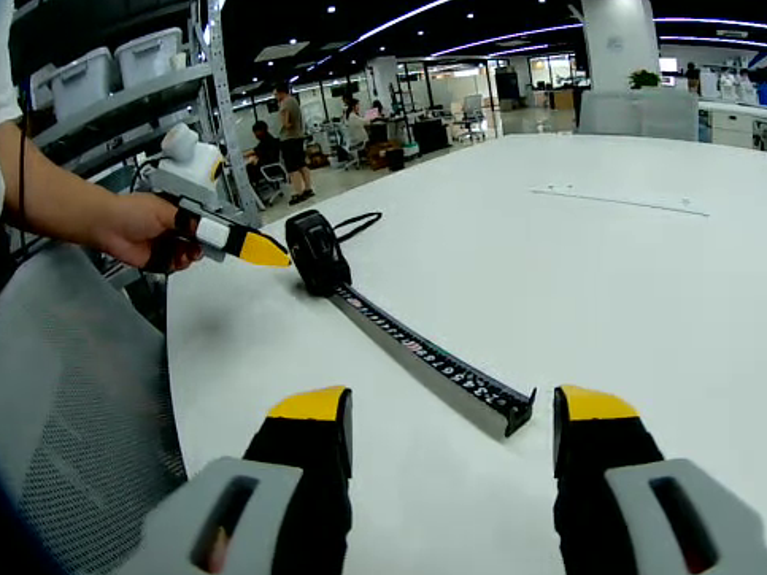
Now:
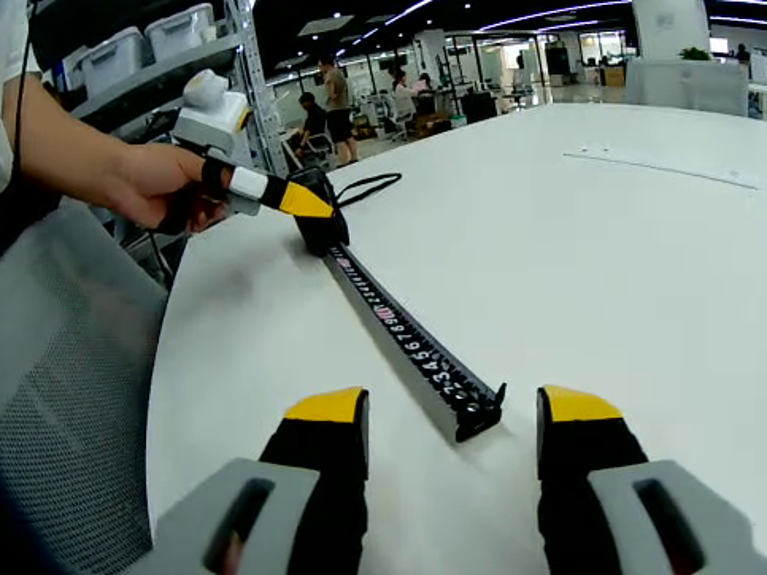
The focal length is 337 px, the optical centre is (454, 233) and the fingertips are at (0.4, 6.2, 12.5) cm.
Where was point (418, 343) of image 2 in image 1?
[452, 368]
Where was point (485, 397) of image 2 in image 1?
[519, 401]
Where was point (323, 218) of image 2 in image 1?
[325, 262]
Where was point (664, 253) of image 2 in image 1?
[631, 279]
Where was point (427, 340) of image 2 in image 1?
[459, 365]
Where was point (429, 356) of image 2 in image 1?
[464, 377]
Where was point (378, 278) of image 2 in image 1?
[395, 316]
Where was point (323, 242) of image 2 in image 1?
[327, 283]
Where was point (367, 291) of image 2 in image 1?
[388, 328]
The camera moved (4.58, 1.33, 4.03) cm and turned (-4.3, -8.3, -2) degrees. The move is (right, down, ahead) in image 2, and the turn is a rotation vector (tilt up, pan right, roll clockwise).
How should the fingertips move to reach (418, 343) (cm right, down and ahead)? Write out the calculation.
In image 1: (452, 368)
Lens distortion: small
Without the rotation = (452, 368) rotated by (4.3, 8.3, 2) degrees = (496, 341)
Shift in x = 496 − 418 = 78 px
Pixels from centre = 496 − 454 = 42 px
Depth = (focal length × move right − pixels from centre × move ahead) ÷ shift = (337 × 4.58 − 42 × 4.03) ÷ 78 = (1543.46 − 169.26) ÷ 78 = 1374.2 ÷ 78 = 17.6 cm
Right of the camera ≈ -2.0 cm
Down from the camera ≈ 6.0 cm
Offset = (right, down, depth) − fingertips = (-2.0, 6.0, 17.6) − (0.4, 6.2, 12.5) = (-2.4, -0.2, 5.1) cm
Would closing now pinch that exact spot? no
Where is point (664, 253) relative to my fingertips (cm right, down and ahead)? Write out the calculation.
In image 1: (631, 279)
Lens distortion: too large to triangulate
Depth ≈ 21.5 cm
Right of the camera ≈ 15.6 cm
Down from the camera ≈ 1.5 cm
Offset = (right, down, depth) − fingertips = (15.6, 1.5, 21.5) − (0.4, 6.2, 12.5) = (15.2, -4.7, 9.0) cm
Would closing now pinch that exact spot? no
